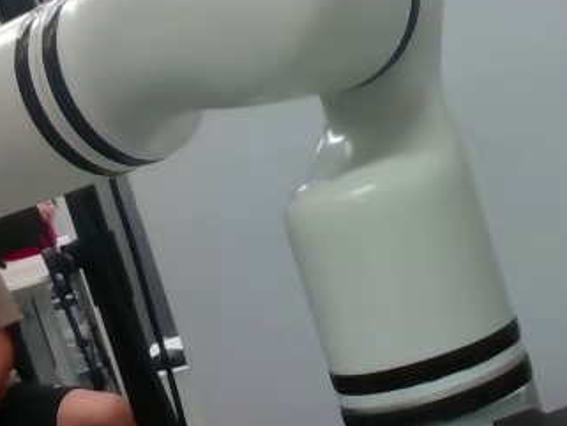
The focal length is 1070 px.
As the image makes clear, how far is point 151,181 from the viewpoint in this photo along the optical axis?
885 millimetres

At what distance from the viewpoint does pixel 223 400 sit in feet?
2.98

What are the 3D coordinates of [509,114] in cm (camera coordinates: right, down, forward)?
(17.8, -7.8, 83.2)

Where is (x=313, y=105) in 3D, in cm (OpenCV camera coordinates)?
(2.4, -8.6, 85.3)

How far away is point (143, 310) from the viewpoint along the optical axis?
46.56 inches

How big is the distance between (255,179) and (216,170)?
0.105 ft

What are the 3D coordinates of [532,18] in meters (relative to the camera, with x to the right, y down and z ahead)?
(0.193, -0.151, 0.817)

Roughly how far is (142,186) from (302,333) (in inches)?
6.98

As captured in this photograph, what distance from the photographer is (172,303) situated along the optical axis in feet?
2.99

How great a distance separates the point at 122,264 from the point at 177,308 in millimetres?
277

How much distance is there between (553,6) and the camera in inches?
32.01

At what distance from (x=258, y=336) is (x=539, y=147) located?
10.94 inches

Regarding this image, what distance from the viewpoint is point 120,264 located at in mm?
1169

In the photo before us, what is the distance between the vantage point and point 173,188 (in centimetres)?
88.3

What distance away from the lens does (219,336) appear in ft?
2.95

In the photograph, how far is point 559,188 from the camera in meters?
0.83

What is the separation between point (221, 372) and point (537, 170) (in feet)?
1.02
